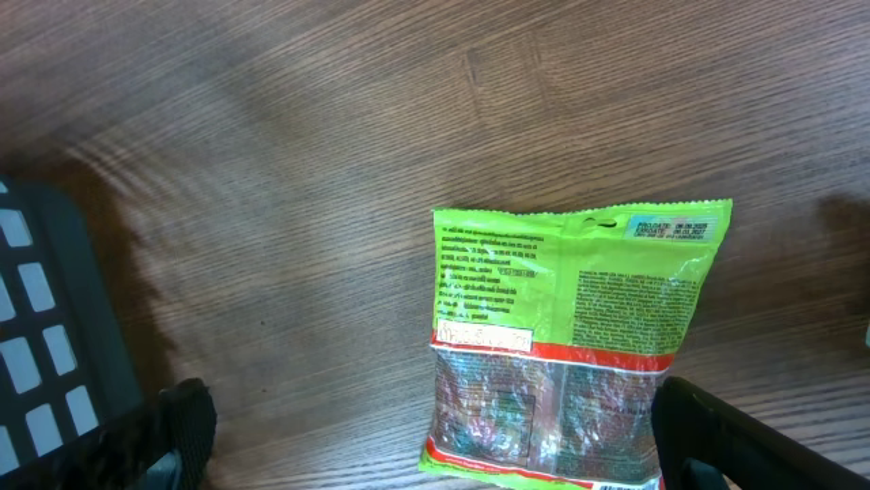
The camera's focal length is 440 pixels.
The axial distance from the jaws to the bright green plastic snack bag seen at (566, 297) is 117 mm.
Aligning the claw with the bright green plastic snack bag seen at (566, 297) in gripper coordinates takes 66 mm to the right and 48 mm down.
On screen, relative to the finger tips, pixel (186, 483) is lower.
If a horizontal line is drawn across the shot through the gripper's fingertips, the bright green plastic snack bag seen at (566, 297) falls above it.
